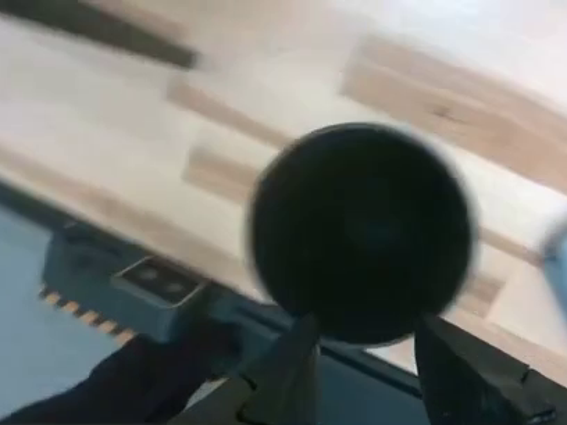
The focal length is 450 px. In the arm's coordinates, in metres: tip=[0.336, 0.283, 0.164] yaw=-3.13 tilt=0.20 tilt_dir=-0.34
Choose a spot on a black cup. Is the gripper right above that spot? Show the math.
Black cup: at (360, 279)
Going straight down, the gripper lands at: (381, 266)
Offset right in the image ~ -0.007 m
Offset up in the image ~ -0.005 m
Image right, in the arm's axes = (cos(yaw), sin(yaw)) = (cos(-3.13), sin(-3.13)) = (-1.000, -0.012)
Image up, in the arm's axes = (-sin(yaw), cos(yaw)) = (0.012, -1.000)
Move = offset right * image right + offset up * image up = -0.007 * (-1.000, -0.012) + (-0.005) * (0.012, -1.000) = (0.007, 0.005) m
New position = tip + move = (0.336, 0.283) + (0.007, 0.005) = (0.343, 0.288) m
Length of the move = sqrt(0.007**2 + 0.005**2) = 0.009 m
Lined up (within 0.02 m)? 0.009 < 0.02, so yes
